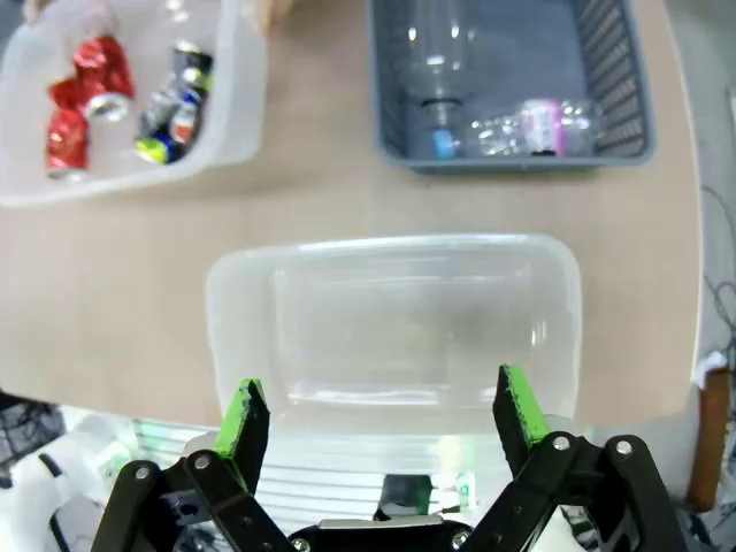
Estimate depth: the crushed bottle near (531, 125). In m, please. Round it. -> Roughly 0.34 metres from the viewpoint.
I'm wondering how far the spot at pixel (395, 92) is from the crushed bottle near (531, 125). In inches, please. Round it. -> Somewhere around 5 inches.
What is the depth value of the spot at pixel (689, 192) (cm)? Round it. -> 36 centimetres.
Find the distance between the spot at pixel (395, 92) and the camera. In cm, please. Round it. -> That's 36 centimetres.
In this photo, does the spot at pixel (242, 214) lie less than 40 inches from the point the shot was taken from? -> yes
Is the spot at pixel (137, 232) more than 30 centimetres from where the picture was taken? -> yes
